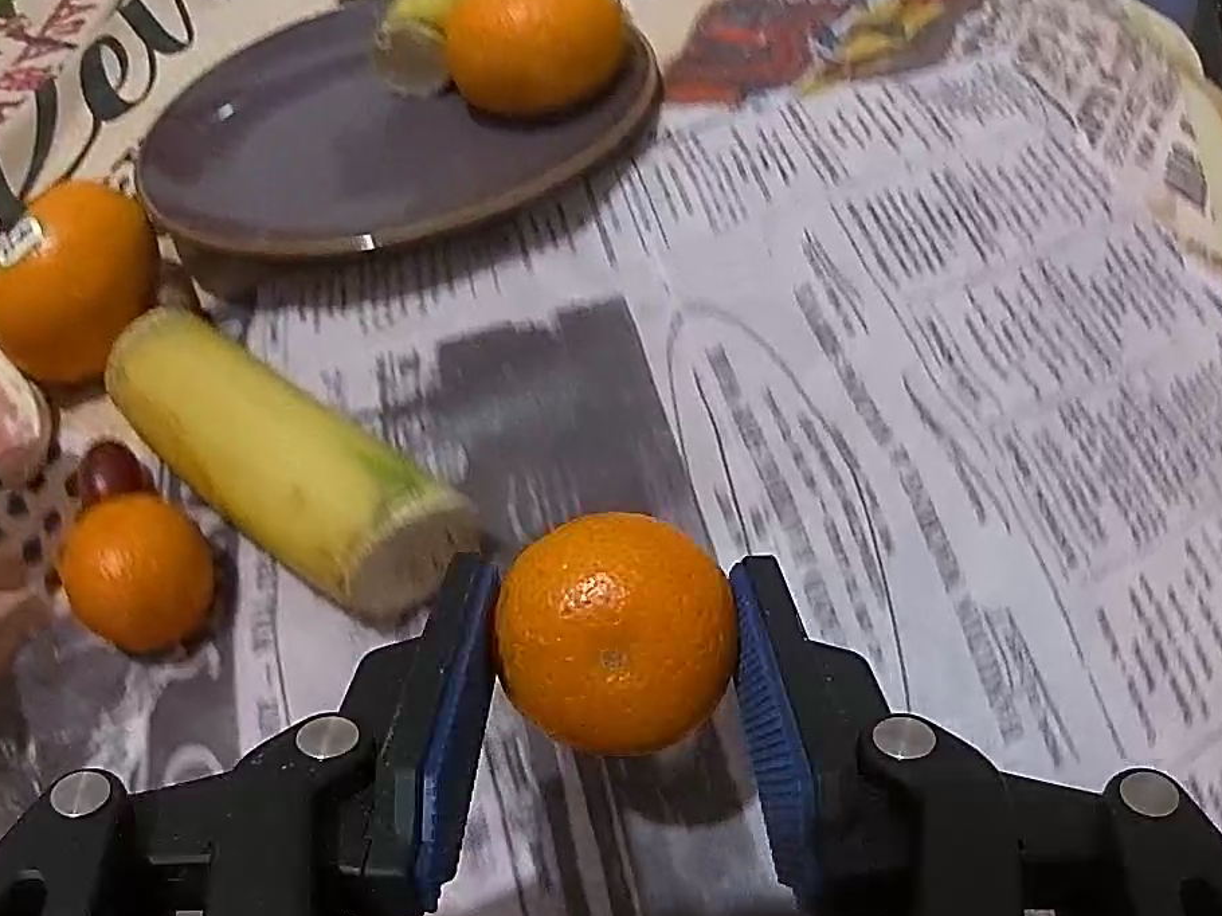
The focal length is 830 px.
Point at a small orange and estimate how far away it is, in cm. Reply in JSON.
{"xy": [611, 615], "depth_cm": 10.0}
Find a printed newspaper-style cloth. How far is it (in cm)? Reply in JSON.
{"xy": [947, 306], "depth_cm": 21.2}
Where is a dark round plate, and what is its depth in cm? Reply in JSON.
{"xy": [290, 155], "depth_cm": 28.7}
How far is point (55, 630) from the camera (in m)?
0.175
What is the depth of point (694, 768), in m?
0.151
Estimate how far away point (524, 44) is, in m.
0.259
